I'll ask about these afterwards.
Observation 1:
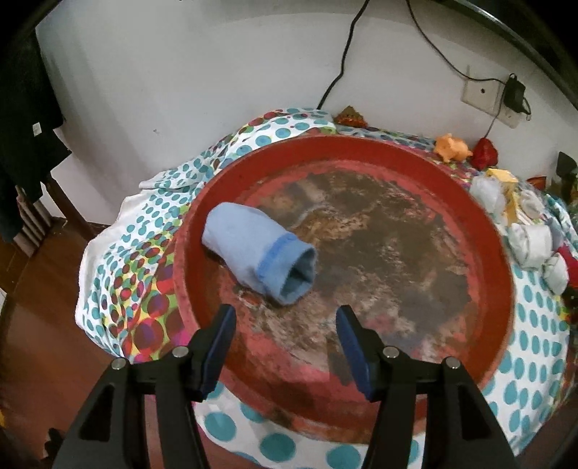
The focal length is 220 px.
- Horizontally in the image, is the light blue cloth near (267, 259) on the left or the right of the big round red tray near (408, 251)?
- left
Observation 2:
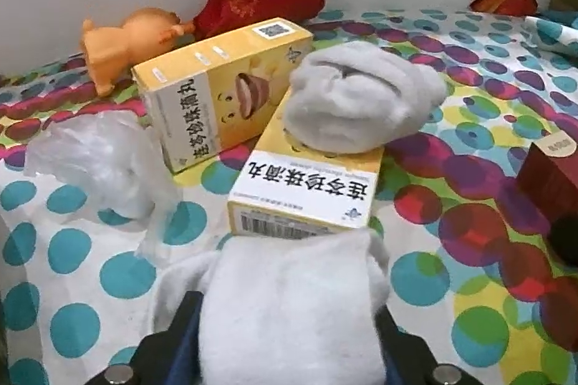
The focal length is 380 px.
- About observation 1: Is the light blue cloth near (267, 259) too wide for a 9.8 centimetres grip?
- no
